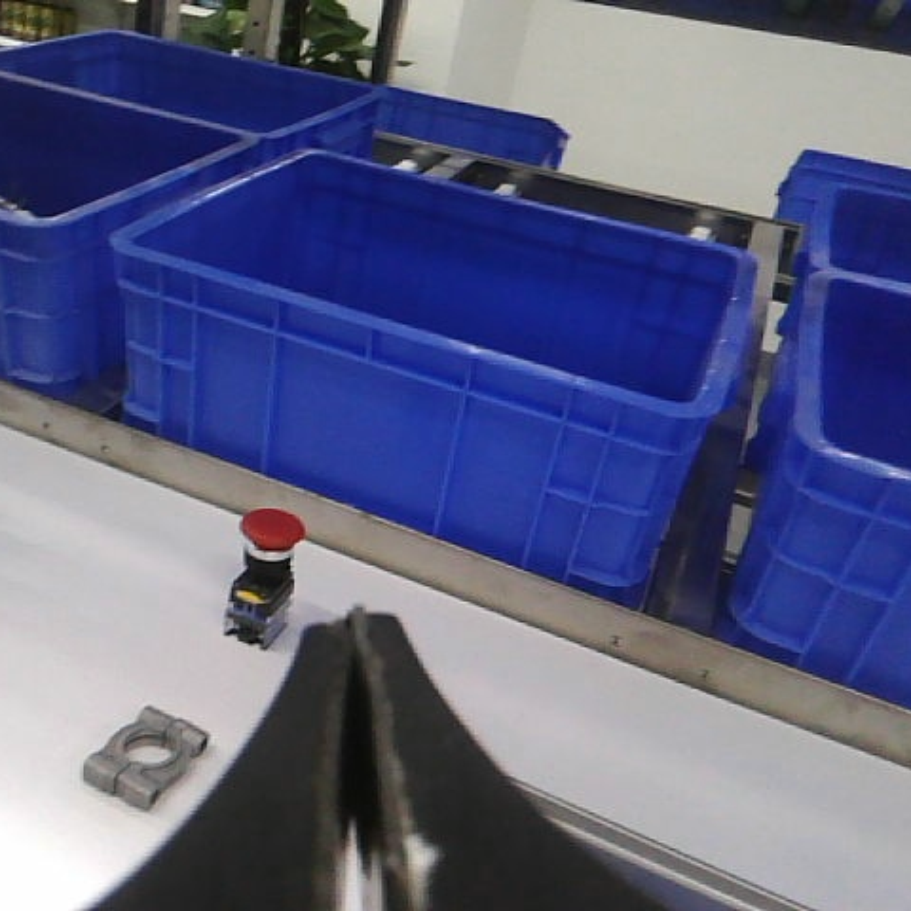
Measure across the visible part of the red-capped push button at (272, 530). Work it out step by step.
Real span ≈ 3.7 cm
Edge pixels: (241, 530), (304, 530)
Span in pixels = 304 - 241 = 63 px
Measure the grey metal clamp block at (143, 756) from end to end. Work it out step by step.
Real span ≈ 5.0 cm
Edge pixels: (109, 792), (179, 719)
Span in pixels = sqrt((179 - 109)^2 + (792 - 719)^2) = 101 px
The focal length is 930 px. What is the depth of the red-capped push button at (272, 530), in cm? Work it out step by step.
Depth = focal length * real span / span in pixels = 930 * 3.7 / 63 = 54.6 cm
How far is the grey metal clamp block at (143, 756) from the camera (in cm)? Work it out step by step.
Depth = focal length * real span / span in pixels = 930 * 5.0 / 101 = 46.0 cm
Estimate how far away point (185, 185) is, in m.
0.81
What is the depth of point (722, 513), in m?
0.71
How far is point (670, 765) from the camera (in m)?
0.53
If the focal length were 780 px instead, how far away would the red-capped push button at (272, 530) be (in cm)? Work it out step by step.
Depth = focal length * real span / span in pixels = 780 * 3.7 / 63 = 45.8 cm
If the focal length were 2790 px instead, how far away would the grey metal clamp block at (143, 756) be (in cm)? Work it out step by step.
Depth = focal length * real span / span in pixels = 2790 * 5.0 / 101 = 138.1 cm
